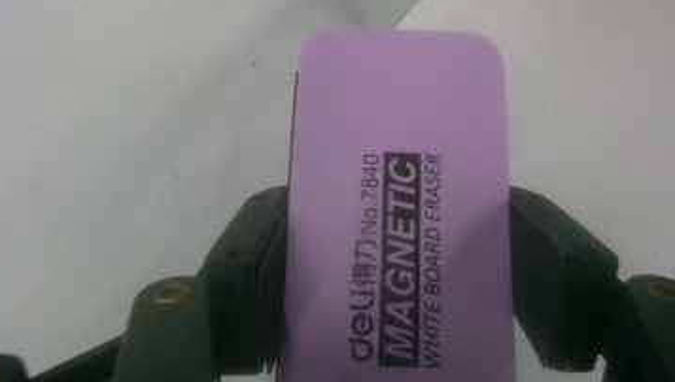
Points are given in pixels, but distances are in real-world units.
The direct distance between pixel 651,191 and pixel 350,42 works out to 15.4 centimeters.
Pixel 241,299 is at a depth of 6.6 centimeters.
The estimated depth of pixel 651,191 from the camera is 16.4 centimeters.
Looking through the camera, pixel 350,42 is about 8.5 centimeters away.
The distance between the camera and pixel 424,314 comes out to 7.5 centimeters.
The distance of pixel 241,299 from pixel 430,84 is about 5.5 centimeters.
The distance between the lens and pixel 333,72 is 8.3 centimeters.
